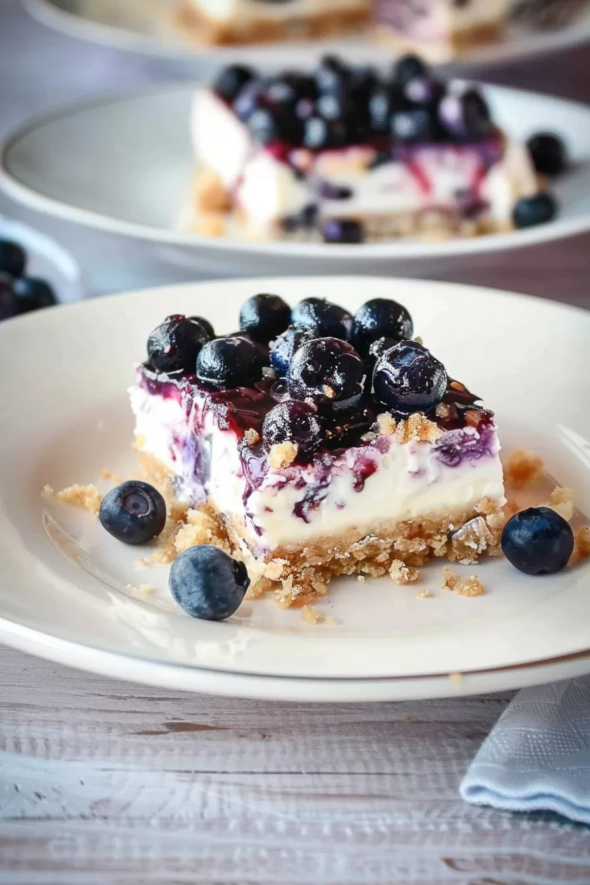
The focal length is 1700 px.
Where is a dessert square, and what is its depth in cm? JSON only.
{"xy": [316, 446], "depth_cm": 32.7}
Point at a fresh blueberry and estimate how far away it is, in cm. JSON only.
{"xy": [208, 583], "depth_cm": 30.4}
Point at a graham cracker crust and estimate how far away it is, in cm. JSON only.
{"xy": [328, 550], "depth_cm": 33.4}
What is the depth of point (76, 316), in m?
0.400
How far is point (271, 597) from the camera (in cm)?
32.4
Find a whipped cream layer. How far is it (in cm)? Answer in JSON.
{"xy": [316, 482], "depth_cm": 32.9}
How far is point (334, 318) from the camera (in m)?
0.349
